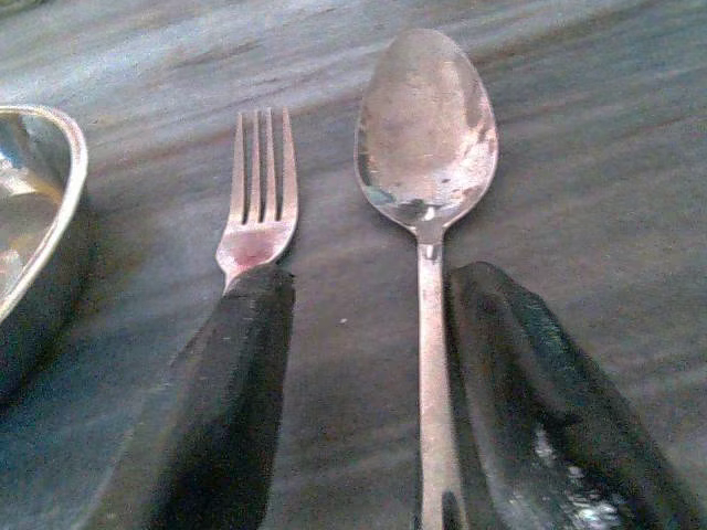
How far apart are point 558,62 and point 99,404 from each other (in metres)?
0.17

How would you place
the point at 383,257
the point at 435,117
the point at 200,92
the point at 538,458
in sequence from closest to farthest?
the point at 538,458 → the point at 383,257 → the point at 435,117 → the point at 200,92

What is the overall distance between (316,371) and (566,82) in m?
0.12

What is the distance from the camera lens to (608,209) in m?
0.11

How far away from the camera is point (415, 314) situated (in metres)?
0.10

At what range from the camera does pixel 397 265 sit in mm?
113

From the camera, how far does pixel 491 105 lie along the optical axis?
0.14m

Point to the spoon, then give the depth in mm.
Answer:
[426, 167], 126 mm

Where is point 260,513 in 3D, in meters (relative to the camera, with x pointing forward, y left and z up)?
(0.074, 0.015, -0.043)

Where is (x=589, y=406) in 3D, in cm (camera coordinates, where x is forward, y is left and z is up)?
(6.1, -3.3, -2.1)

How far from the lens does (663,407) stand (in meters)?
0.08

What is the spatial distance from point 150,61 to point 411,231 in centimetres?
19.8

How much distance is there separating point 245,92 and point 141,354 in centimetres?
12.0

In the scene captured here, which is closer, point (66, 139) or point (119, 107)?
point (66, 139)

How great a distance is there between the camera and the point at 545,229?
109 millimetres

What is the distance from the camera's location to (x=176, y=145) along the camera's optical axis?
0.17 metres

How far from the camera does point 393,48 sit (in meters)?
0.14

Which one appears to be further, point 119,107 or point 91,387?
point 119,107
